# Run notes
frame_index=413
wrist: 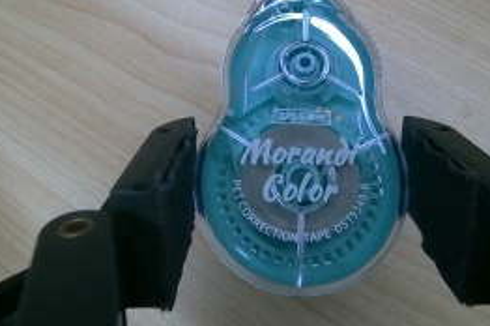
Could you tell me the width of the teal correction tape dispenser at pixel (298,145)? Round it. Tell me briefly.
4 cm wide.
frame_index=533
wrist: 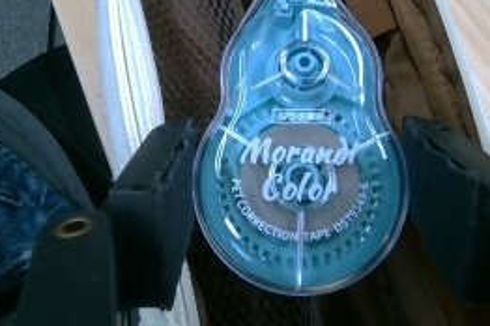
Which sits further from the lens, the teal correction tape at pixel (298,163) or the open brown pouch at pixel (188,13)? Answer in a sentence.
That would be the open brown pouch.
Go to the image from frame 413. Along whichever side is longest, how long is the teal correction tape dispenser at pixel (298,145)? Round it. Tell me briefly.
6 cm.
